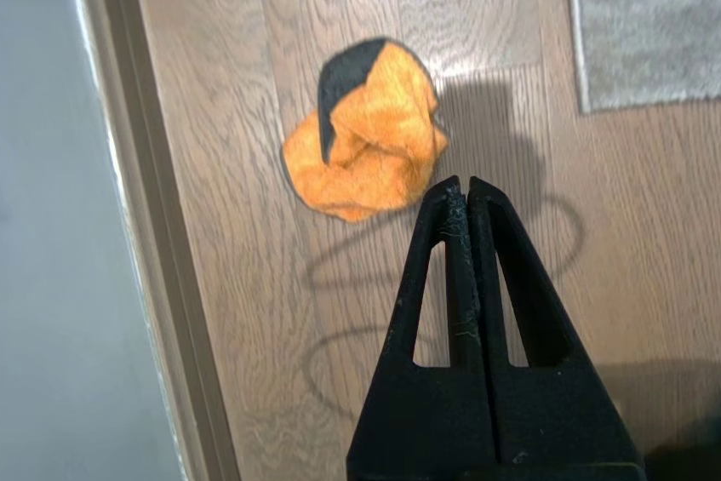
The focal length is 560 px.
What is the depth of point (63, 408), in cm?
40.1
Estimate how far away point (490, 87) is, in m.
0.529
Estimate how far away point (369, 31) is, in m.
0.521
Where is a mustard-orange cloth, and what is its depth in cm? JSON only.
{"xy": [372, 178], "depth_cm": 51.3}
